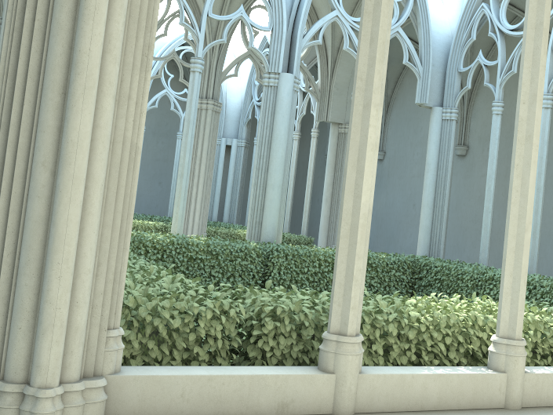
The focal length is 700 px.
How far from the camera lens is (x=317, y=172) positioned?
29333 mm

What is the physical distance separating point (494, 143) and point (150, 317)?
34.2 ft

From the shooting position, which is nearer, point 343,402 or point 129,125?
point 129,125

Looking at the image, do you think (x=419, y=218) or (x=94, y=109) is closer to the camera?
(x=94, y=109)

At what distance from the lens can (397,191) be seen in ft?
77.3

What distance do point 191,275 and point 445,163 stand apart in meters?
6.05

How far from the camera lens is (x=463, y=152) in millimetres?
20298

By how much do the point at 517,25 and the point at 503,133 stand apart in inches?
259

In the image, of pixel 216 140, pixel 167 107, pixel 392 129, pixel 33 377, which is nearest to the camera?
pixel 33 377

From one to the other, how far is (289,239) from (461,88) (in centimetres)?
694

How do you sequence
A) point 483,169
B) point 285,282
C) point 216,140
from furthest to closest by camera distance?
point 483,169
point 216,140
point 285,282

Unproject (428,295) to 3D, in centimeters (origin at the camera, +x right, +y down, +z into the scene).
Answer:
(283, 163, 1288)

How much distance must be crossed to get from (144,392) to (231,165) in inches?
886

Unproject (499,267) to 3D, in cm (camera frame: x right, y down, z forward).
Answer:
(603, 162, 1859)

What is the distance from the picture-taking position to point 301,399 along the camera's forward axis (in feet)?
12.9

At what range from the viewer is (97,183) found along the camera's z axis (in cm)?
334

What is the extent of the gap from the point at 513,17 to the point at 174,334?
17390 millimetres

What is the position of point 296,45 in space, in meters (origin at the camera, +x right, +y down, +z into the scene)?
(0.37, -3.04, 12.96)

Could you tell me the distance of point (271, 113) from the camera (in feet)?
42.4

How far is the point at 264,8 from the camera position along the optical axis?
17890 millimetres

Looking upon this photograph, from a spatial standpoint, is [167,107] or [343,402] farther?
[167,107]

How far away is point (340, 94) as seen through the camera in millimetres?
18517

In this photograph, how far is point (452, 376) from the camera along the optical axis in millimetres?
4358
